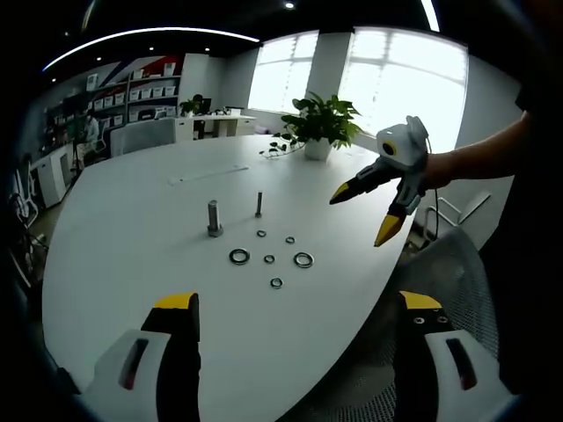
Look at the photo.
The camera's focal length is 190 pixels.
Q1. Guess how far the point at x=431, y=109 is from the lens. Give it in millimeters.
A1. 1578 millimeters

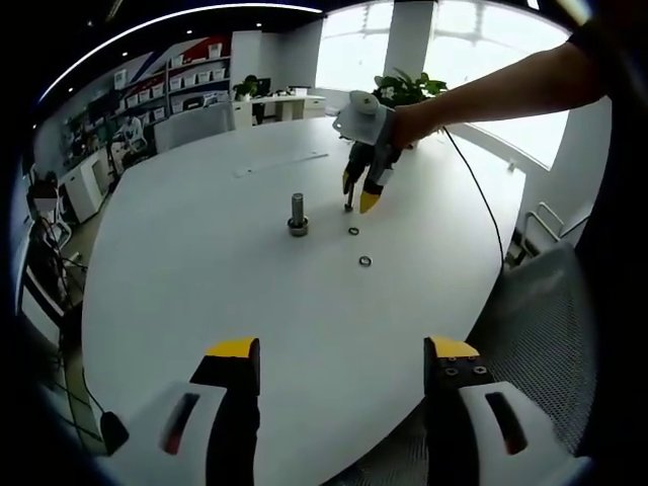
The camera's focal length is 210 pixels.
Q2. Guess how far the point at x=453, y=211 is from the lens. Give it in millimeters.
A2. 463 millimeters

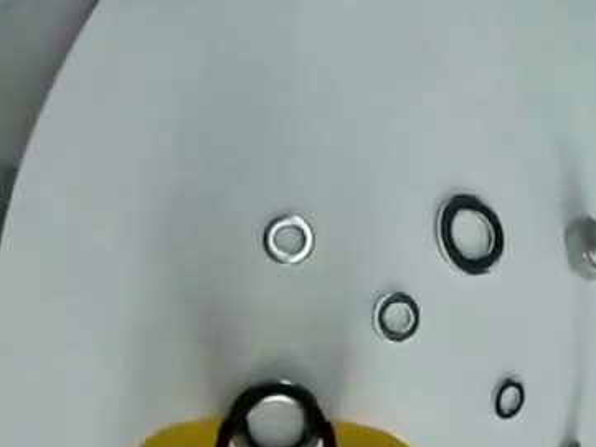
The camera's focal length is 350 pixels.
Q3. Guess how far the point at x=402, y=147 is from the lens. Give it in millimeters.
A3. 150 millimeters

